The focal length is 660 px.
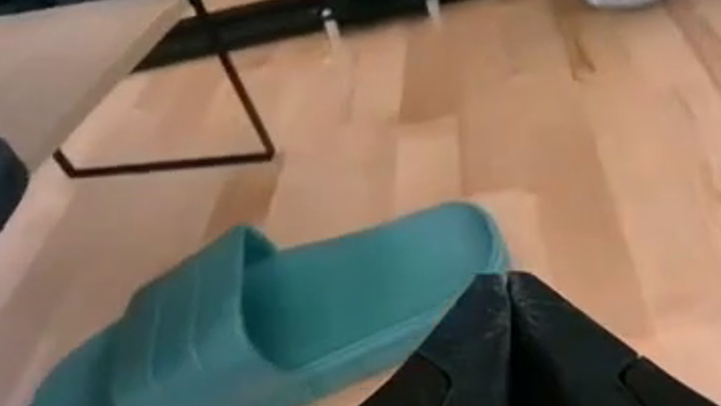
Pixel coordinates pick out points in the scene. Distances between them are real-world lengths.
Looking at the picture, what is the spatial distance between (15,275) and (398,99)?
0.332 metres

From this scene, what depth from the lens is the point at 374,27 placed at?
691 millimetres

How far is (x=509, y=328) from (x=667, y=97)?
0.436m

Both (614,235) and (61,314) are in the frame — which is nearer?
(614,235)

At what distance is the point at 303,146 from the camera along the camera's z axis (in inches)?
21.81

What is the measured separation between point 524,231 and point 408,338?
4.26 inches

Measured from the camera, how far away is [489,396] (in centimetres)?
6.4

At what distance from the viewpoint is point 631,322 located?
1.067 ft

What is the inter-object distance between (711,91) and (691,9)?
0.432ft

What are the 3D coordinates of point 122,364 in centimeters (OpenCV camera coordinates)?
(-11.8, 8.1, 34.7)

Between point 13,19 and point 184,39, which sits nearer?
point 13,19

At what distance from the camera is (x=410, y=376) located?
70 mm

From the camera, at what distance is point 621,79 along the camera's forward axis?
48.9 centimetres

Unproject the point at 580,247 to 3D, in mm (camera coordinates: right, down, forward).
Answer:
(131, 26, 374)

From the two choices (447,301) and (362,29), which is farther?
(362,29)

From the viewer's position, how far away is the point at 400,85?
583 mm

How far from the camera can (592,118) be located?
0.462 meters

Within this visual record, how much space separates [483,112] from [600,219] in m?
0.158

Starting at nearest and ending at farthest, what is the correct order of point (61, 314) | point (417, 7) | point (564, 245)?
point (564, 245), point (61, 314), point (417, 7)

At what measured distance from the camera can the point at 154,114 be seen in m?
0.688

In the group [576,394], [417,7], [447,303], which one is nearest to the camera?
[576,394]

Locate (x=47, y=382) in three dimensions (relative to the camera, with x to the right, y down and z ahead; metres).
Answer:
(-0.170, 0.099, 0.384)

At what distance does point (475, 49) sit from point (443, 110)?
0.319 ft
